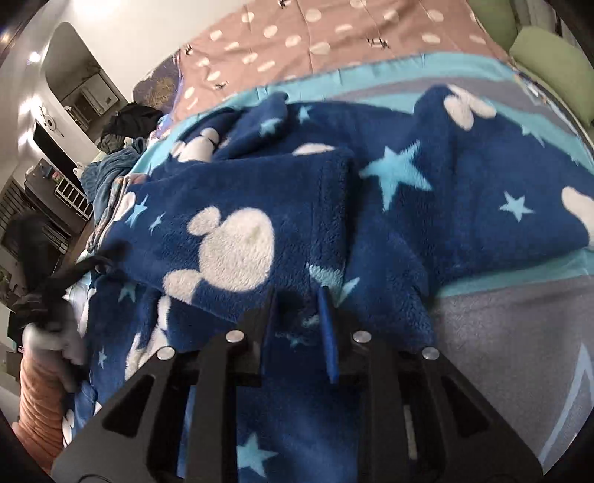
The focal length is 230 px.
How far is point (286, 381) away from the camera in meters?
0.09

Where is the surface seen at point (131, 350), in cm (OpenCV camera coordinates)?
(-13.5, 9.3, 13.3)

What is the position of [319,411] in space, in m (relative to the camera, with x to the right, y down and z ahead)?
(0.010, 0.077, 0.079)

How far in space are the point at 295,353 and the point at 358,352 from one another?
0.137 feet

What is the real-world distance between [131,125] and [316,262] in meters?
1.40

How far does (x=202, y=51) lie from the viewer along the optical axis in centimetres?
82.7

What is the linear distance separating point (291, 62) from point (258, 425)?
0.82 m

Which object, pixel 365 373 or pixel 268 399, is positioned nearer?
pixel 365 373

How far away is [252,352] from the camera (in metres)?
0.07

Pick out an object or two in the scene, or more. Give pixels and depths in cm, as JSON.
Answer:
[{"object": "blue fleece garment", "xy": [230, 208], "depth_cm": 16.6}]

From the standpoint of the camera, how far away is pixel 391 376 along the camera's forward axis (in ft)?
0.18

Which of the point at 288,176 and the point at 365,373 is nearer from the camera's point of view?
the point at 365,373

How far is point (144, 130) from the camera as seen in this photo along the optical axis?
937mm

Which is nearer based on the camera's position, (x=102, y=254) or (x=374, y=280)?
(x=374, y=280)

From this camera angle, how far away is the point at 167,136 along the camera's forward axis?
0.74 metres

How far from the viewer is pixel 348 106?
194 millimetres

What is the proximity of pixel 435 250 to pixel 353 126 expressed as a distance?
0.430 feet

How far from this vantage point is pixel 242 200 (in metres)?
0.16
